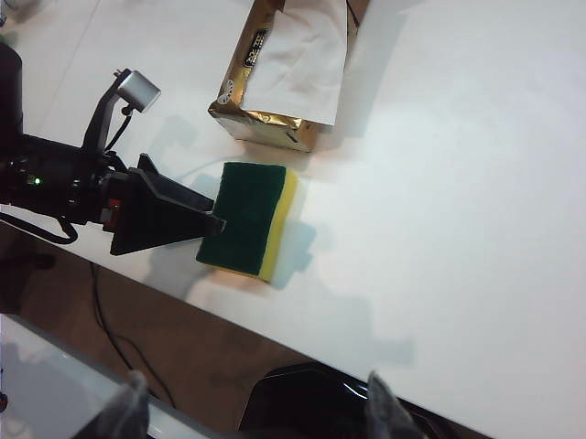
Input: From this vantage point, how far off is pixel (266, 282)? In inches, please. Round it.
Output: 15 inches
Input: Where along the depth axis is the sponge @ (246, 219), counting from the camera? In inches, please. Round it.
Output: 15 inches
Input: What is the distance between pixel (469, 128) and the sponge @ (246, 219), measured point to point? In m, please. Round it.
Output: 0.21 metres
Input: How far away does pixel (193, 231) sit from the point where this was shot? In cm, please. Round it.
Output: 33 centimetres
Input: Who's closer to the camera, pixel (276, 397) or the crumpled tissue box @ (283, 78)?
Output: the crumpled tissue box @ (283, 78)
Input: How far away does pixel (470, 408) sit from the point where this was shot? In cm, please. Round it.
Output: 29 centimetres
